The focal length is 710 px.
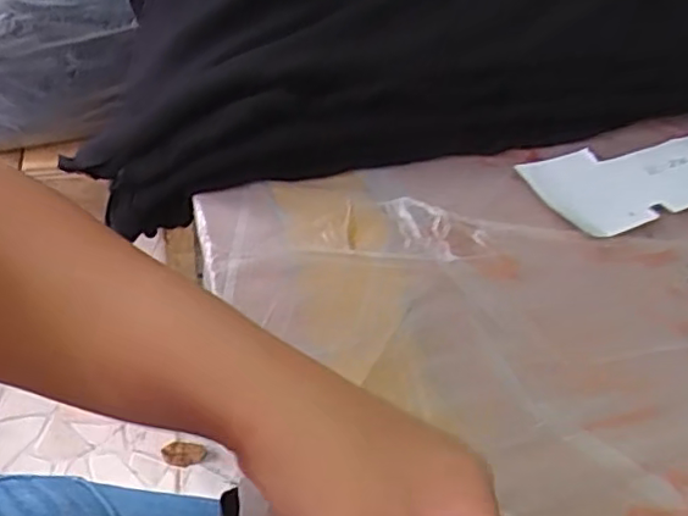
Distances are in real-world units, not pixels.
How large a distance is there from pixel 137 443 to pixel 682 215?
79.9cm

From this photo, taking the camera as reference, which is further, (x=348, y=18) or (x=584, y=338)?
(x=348, y=18)

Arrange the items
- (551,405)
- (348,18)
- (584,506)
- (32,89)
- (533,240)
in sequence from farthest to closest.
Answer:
(32,89) → (348,18) → (533,240) → (551,405) → (584,506)

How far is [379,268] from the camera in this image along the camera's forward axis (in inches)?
17.47

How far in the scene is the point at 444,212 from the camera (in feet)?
1.566

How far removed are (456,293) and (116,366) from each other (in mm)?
248

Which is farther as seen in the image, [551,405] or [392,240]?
[392,240]

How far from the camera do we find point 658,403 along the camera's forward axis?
15.94 inches

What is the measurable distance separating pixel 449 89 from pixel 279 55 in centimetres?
11.8

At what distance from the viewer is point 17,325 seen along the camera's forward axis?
262 mm

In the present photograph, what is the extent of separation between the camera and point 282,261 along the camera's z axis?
443 mm

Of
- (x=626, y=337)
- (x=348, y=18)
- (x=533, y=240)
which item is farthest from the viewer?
(x=348, y=18)

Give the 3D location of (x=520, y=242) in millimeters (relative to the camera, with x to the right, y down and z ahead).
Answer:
(109, -8, 480)

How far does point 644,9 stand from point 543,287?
26.5 centimetres

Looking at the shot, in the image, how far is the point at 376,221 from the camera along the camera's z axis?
0.465 meters

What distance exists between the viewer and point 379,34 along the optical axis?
1.776ft

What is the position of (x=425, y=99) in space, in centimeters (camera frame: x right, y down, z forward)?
(5.1, -10.5, 50.7)

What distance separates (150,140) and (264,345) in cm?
28.8

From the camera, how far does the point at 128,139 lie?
48.1 centimetres

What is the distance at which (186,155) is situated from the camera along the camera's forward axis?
0.473m

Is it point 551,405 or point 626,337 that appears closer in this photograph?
point 551,405

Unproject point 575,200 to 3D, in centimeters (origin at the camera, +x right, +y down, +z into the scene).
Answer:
(14.6, -3.5, 49.7)

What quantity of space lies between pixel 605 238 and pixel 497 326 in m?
0.108
